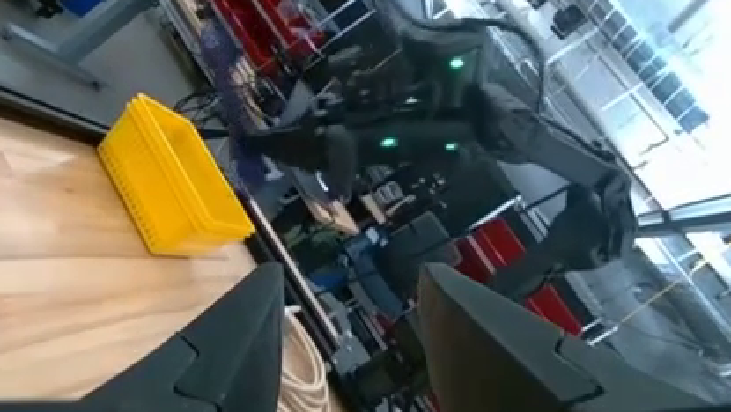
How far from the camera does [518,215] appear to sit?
446.5 centimetres

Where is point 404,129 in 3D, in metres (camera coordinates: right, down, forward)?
(0.034, -0.070, 0.527)

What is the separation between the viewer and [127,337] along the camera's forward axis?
1.319ft

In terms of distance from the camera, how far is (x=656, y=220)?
11.885 ft

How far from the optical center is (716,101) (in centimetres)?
360.1

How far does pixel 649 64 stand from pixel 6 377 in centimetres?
416.4

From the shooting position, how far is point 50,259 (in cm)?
37.2

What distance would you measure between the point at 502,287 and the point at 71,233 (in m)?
0.53

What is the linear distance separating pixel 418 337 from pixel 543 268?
0.18 meters

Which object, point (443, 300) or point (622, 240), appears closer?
point (443, 300)

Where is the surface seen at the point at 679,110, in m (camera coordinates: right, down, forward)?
(1.948, -0.605, 3.770)

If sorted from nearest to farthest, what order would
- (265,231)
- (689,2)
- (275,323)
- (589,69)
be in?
(275,323), (265,231), (689,2), (589,69)

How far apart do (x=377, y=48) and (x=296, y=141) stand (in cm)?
11.0

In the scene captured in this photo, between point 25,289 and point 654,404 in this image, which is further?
point 25,289

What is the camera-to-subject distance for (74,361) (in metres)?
0.34

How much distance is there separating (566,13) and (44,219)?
428.1cm

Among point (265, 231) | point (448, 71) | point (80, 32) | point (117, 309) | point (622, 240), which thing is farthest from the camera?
point (80, 32)

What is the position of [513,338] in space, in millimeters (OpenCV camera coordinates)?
(19, 17, 76)

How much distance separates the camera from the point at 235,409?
6.3 centimetres

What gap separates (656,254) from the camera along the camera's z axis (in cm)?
439.7

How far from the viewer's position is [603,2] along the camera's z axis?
151.25 inches

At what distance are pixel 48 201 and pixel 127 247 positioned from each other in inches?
3.40

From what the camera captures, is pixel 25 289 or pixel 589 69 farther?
pixel 589 69
